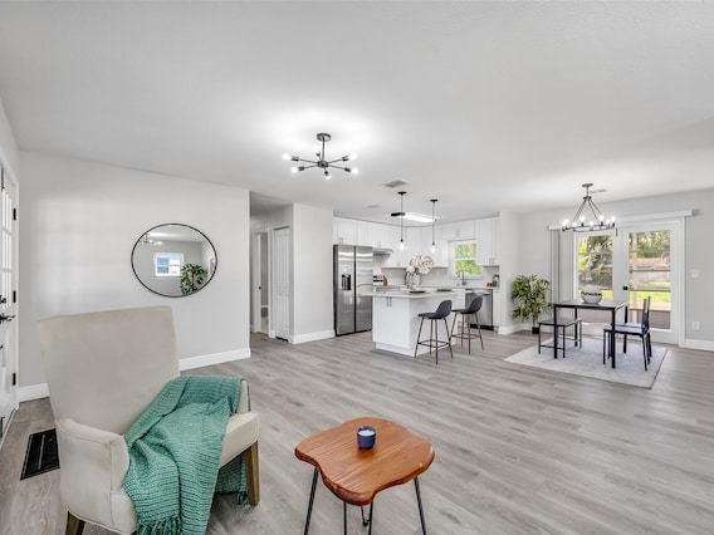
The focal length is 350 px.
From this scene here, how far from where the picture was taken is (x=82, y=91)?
2507 millimetres

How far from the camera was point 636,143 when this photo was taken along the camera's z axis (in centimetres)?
329

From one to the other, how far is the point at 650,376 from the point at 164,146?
5881mm

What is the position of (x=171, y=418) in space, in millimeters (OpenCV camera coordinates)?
(-988, 813, 1927)

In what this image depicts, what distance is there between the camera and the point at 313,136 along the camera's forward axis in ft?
10.4

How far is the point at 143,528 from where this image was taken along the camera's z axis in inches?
55.8

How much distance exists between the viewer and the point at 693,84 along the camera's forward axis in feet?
7.39

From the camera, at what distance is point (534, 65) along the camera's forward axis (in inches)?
82.6

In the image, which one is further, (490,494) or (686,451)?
(686,451)

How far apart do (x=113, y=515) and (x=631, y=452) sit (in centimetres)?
303

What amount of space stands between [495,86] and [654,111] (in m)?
1.40

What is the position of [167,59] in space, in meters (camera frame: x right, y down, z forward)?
(-1.11, -1.23, 2.12)

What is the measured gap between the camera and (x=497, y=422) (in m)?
2.87

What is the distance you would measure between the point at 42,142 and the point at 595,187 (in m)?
6.65

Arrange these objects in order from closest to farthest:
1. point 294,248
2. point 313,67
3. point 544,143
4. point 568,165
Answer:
point 313,67 < point 544,143 < point 568,165 < point 294,248

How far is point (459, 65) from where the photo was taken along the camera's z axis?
211 centimetres

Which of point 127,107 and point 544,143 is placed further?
point 544,143

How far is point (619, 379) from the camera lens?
12.7 feet

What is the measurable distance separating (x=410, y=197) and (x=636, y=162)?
2.97 m

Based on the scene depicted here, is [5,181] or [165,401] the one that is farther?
[5,181]

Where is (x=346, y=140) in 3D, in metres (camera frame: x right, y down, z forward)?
(-0.09, -1.19, 3.27)

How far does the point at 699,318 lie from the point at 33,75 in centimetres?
820

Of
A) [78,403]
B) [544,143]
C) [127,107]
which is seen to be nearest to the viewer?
[78,403]
